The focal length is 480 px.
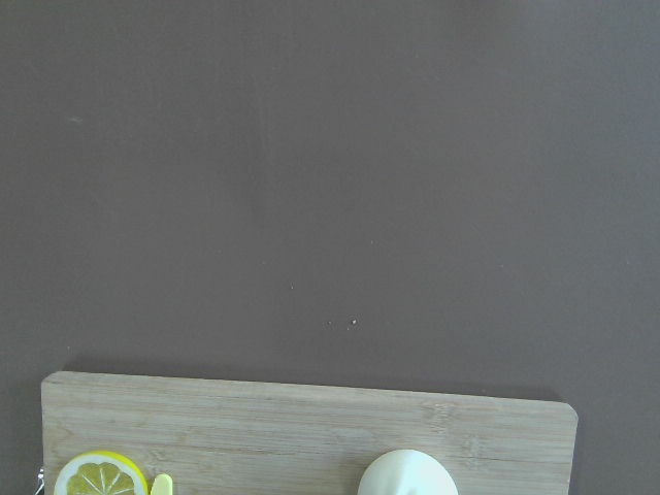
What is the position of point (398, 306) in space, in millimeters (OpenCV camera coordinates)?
(43, 36, 306)

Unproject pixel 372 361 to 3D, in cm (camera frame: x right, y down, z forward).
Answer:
(2.7, 7.2, 31.0)

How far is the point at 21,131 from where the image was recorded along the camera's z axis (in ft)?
0.975

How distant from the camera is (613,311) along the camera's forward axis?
303 mm

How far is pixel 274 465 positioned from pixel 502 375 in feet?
0.512

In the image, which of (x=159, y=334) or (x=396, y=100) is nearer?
(x=396, y=100)

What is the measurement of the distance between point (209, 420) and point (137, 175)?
0.159 meters

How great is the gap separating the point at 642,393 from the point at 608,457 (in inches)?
1.88

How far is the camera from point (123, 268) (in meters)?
0.306

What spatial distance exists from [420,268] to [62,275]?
0.229 m

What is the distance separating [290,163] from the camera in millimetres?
296

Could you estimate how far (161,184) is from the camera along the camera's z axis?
299 mm

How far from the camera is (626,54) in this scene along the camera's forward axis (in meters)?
0.284

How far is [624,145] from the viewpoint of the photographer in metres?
0.290

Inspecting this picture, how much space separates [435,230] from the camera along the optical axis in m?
0.300

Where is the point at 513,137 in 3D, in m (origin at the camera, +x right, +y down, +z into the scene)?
(0.111, -0.068, 0.291)

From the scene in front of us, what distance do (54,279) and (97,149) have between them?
3.50 inches

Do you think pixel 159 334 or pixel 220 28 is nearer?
pixel 220 28

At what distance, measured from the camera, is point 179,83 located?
292mm

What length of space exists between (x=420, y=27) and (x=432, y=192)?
3.85 inches
